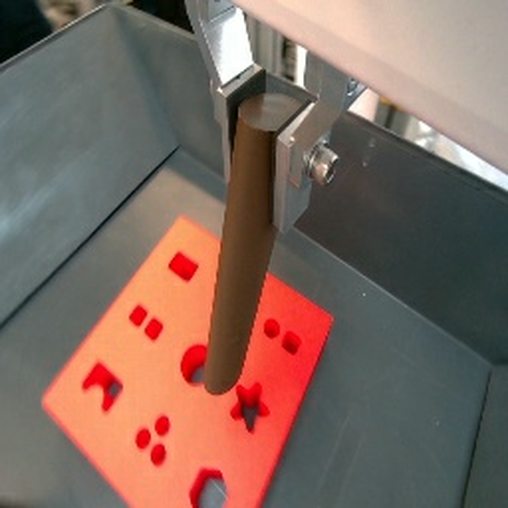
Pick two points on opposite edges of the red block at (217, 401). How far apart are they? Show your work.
Physical span ≈ 23.1 cm
Edges: (98, 321), (283, 445)
Span in pixels = √((283 - 98)² + (445 - 321)²) = 223 px
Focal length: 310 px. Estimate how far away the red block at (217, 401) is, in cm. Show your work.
Depth = focal length × physical span / span in pixels = 310 × 23.1 / 223 = 32.1 cm
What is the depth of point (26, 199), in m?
0.43
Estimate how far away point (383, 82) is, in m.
0.07
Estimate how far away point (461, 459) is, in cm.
33.2
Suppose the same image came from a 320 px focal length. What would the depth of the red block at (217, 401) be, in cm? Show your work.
Depth = focal length × physical span / span in pixels = 320 × 23.1 / 223 = 33.1 cm
